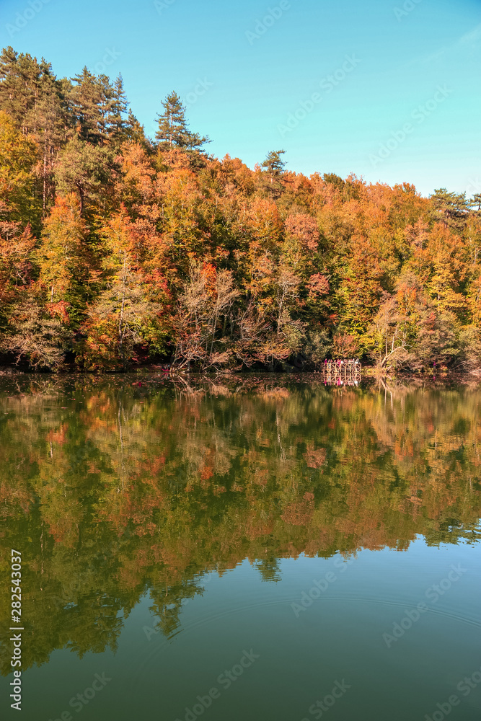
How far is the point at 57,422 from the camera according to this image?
73.0ft

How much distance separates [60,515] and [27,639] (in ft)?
14.9

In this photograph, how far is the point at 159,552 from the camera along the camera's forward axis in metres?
9.99

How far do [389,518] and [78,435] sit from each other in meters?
12.3

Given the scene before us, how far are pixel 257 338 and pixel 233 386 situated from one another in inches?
415

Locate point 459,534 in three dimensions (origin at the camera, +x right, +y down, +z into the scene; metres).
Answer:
(4.96, 3.94, 11.84)

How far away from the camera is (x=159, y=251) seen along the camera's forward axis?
46719mm

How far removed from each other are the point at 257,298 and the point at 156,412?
29439 mm

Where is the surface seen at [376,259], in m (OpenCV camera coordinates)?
(16.96, -12.52, 65.19)

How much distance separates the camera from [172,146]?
70812 mm

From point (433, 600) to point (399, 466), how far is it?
29.3 ft

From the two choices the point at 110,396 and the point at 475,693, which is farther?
the point at 110,396

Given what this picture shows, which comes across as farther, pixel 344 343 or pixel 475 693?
pixel 344 343

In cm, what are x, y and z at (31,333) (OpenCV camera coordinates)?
(-1488, -192, 3728)

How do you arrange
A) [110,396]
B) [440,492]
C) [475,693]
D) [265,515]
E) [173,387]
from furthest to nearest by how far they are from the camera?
1. [173,387]
2. [110,396]
3. [440,492]
4. [265,515]
5. [475,693]

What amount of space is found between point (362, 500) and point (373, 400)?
23819 millimetres

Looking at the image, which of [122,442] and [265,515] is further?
[122,442]

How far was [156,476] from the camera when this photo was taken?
15023 mm

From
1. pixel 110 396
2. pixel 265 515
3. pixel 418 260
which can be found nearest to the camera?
pixel 265 515

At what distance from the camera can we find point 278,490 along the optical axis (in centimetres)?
1420

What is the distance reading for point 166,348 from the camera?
1971 inches

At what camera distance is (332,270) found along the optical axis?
63.5 metres

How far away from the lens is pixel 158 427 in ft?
73.7
